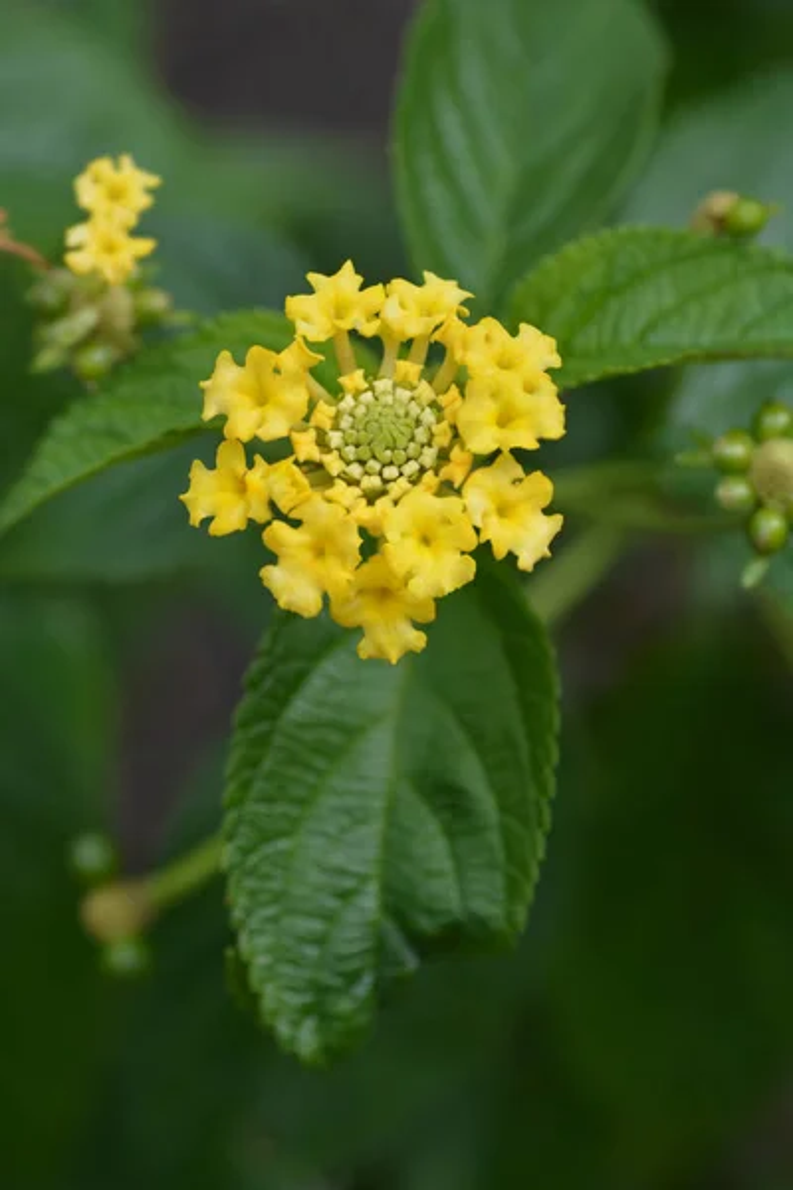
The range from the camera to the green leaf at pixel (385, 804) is 18 centimeters.
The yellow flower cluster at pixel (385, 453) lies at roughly 17 centimeters from the camera.
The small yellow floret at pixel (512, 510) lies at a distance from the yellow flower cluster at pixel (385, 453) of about 1 centimeter.
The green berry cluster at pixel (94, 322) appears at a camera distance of 18 centimeters.
